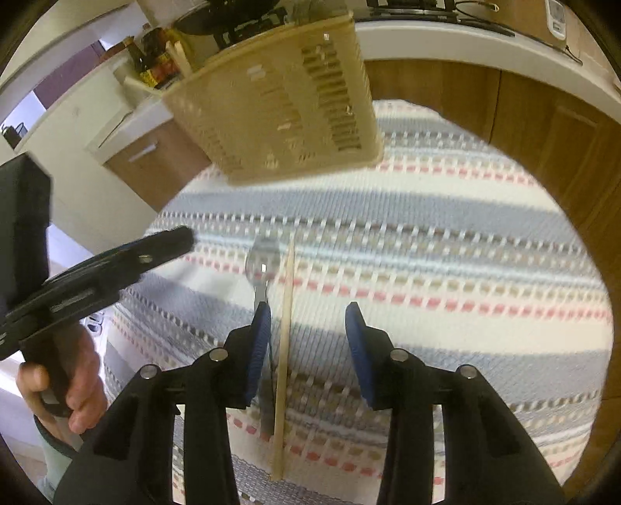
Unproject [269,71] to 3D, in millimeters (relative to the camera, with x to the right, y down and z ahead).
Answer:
(-29, -134, 139)

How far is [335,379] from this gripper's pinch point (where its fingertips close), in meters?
0.05

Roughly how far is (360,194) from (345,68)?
0.11 metres

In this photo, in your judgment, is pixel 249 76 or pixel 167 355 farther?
pixel 167 355

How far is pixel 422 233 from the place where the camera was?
0.17 m

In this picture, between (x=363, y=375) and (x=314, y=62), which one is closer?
(x=363, y=375)

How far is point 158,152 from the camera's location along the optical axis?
478 millimetres

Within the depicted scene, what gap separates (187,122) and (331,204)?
0.546 feet

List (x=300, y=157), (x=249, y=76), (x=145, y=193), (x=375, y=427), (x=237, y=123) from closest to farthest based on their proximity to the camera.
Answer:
1. (x=375, y=427)
2. (x=249, y=76)
3. (x=237, y=123)
4. (x=300, y=157)
5. (x=145, y=193)

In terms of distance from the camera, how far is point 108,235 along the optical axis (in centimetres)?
59.0

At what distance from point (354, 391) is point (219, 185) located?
11.10 inches

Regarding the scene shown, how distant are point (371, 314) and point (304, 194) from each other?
0.438 feet

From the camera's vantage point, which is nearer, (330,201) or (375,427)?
(375,427)

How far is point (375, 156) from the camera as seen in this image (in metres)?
0.21

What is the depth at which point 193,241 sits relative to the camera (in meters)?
0.15

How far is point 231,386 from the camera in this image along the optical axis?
0.07 m

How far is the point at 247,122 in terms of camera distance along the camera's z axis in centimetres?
18.7

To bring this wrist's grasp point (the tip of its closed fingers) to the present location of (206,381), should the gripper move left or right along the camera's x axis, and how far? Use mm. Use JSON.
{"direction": "left", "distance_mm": 34}

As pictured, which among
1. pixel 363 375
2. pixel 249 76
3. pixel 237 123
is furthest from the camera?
pixel 237 123

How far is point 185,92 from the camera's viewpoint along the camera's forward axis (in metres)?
0.15

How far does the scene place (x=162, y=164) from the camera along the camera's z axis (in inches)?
20.43

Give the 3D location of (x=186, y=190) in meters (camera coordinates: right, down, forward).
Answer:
(-0.187, -0.094, 0.321)

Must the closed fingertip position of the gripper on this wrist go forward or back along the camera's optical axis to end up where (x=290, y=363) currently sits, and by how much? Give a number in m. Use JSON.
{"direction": "forward", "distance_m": 0.030}

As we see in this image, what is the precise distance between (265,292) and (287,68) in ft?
0.58

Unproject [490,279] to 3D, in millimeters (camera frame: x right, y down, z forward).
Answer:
(131, 20, 136)

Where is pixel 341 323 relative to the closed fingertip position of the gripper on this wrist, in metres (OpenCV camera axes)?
(0.021, 0.013, 0.034)

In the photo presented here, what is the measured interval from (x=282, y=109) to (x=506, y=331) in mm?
241
